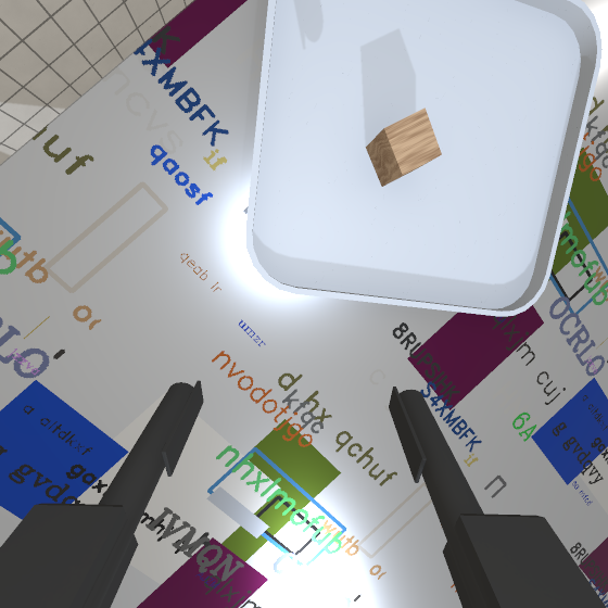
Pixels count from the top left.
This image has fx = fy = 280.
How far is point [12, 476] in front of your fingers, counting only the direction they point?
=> 3.0cm
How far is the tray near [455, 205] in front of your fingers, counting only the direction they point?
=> 13.4cm
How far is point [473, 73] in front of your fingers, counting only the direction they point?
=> 16.2cm
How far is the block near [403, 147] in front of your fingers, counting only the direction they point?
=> 10.5cm
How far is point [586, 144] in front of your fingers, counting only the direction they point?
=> 17.2cm
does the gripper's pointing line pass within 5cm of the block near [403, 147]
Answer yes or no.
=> no
